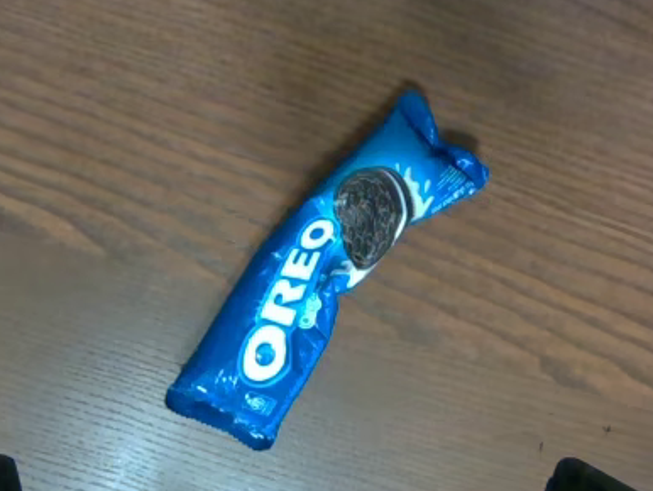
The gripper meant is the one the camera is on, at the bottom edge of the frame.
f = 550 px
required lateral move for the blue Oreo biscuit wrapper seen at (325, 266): Right
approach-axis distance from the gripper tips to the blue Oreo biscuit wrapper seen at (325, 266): 17.4 cm
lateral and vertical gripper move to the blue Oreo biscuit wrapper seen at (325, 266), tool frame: 2.2 cm right / 3.3 cm down
